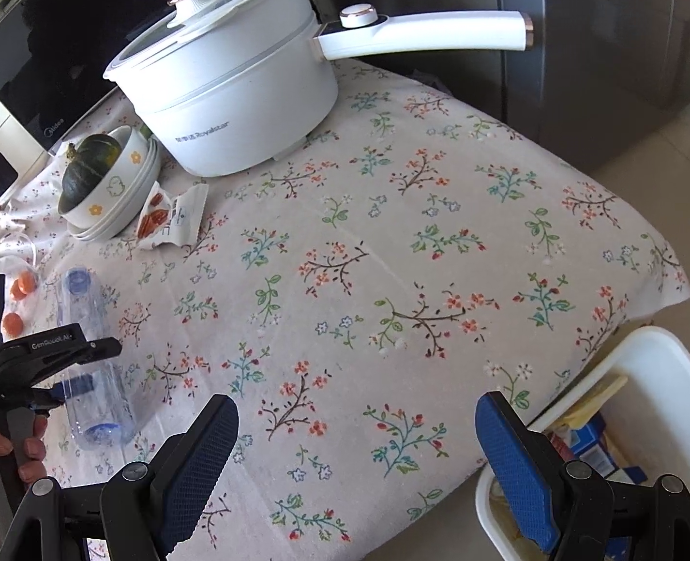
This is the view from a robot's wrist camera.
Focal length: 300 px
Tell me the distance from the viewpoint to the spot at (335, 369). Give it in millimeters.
Looks like 224 millimeters.
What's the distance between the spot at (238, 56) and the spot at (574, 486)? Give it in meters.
Roughly 0.336 meters.
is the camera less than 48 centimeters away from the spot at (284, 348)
Yes
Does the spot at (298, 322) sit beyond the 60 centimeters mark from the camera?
No
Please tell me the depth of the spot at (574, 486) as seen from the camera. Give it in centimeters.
It's about 5.7 centimeters away.
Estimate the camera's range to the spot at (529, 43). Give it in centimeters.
Close to 22.7 centimeters.
